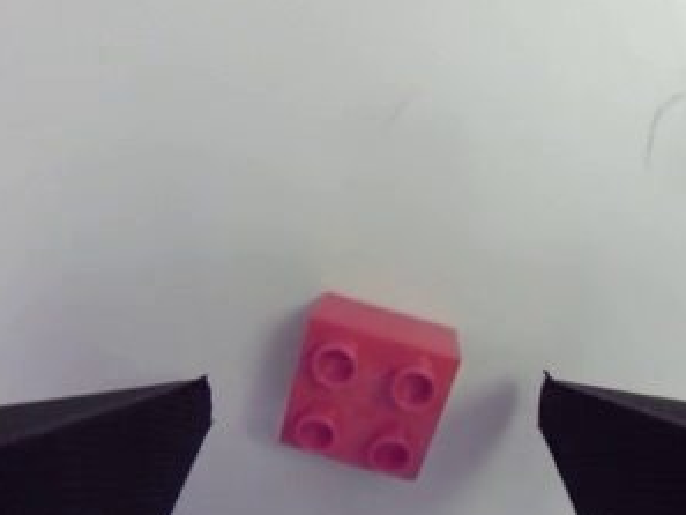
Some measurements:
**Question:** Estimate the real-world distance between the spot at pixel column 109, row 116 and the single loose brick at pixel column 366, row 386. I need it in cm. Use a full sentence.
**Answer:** A straight line from the spot at pixel column 109, row 116 to the single loose brick at pixel column 366, row 386 would be 9.2cm long.

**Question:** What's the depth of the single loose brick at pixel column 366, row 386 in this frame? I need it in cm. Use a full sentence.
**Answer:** The estimated depth of the single loose brick at pixel column 366, row 386 from the camera is 10.4cm.

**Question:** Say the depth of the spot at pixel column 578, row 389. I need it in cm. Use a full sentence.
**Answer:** The camera is separated from the spot at pixel column 578, row 389 by 8.8cm.

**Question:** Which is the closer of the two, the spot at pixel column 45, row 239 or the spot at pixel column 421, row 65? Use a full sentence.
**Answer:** Comparing the spot at pixel column 45, row 239 with the spot at pixel column 421, row 65, the nearer to the camera is the spot at pixel column 421, row 65.

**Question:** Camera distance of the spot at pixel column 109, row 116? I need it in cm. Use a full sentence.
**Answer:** Along the camera's viewing axis, the spot at pixel column 109, row 116 is 12.2cm out.

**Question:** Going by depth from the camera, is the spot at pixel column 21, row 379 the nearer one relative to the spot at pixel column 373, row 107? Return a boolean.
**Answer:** false

